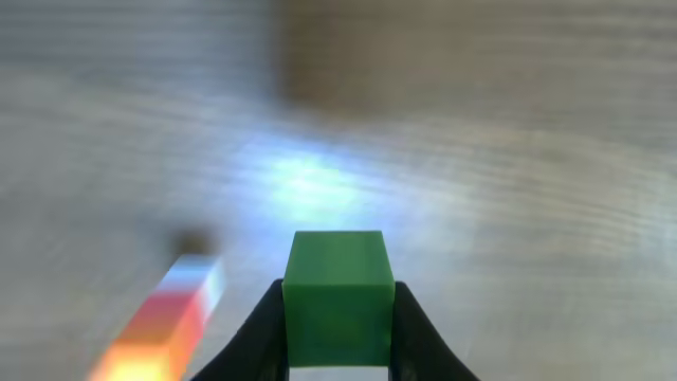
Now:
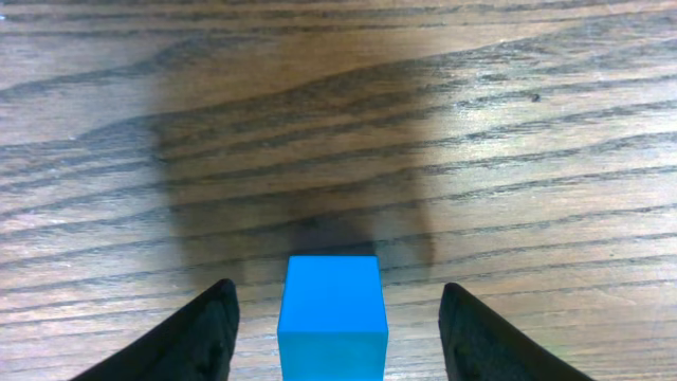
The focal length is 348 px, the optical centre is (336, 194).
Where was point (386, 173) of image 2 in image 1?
out of view
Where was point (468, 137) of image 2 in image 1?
out of view
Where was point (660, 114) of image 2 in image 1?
out of view
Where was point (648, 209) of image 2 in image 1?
out of view
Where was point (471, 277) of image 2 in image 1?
out of view
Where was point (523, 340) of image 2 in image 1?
on the gripper
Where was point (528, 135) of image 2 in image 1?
out of view
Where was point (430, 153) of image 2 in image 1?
out of view
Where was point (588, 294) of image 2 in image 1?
out of view
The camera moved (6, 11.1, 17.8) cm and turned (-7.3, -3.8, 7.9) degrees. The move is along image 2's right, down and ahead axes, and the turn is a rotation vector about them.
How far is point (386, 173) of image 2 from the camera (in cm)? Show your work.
Same point in image 1: out of view, so can't triangulate
Estimated depth ≈ 8.9 cm
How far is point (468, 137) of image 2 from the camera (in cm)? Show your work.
Same point in image 1: out of view, so can't triangulate
Estimated depth ≈ 8.4 cm
